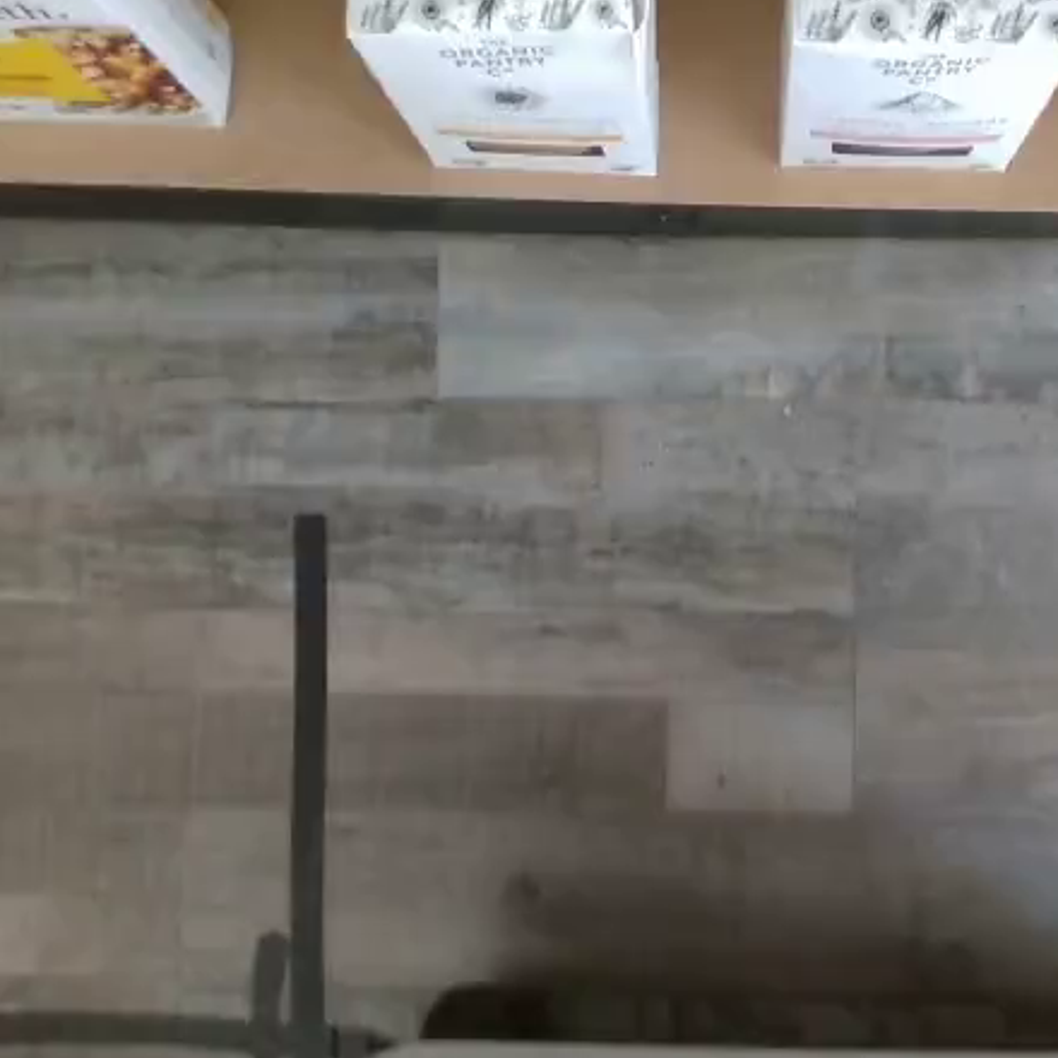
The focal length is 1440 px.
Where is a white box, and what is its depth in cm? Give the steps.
Location: (510, 51)
Edges: (364, 58), (655, 58)
Apparent size = 655 - 364 = 291 px
Real size ~ 12.6 cm
Distance from the camera = focal length * real size / apparent size = 1440 * 12.6 / 291 = 62.4 cm
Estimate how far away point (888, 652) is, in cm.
83.4
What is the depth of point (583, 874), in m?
0.83
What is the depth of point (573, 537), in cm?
84.6
